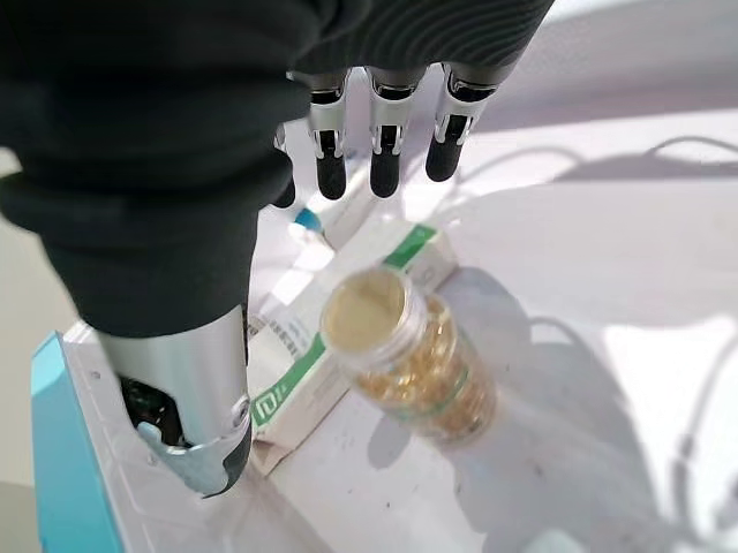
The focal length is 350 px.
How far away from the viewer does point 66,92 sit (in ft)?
0.125

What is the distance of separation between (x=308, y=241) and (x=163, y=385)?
30.0 centimetres

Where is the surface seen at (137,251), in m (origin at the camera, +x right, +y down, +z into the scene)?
(-0.032, -0.004, 0.051)

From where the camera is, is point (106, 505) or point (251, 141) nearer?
point (251, 141)

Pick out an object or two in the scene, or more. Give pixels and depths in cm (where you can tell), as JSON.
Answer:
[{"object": "green-striped box", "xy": [302, 373]}, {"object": "medicine bottle", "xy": [404, 370], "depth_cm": 14.3}]

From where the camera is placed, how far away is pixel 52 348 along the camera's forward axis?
0.220 m

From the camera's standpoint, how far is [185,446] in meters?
0.075

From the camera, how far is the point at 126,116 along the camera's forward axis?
4.0cm

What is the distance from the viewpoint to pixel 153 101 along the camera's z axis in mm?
41

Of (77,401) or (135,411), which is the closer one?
(135,411)

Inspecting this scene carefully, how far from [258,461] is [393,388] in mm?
131

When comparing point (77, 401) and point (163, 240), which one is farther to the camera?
point (77, 401)

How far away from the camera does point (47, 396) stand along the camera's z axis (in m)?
0.185

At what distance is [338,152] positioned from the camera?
0.136 meters

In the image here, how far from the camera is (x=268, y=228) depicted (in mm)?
335

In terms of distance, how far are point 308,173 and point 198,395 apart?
0.311m

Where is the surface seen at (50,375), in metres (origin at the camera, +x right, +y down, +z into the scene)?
(-0.175, 0.054, 0.199)

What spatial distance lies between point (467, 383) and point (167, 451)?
127mm
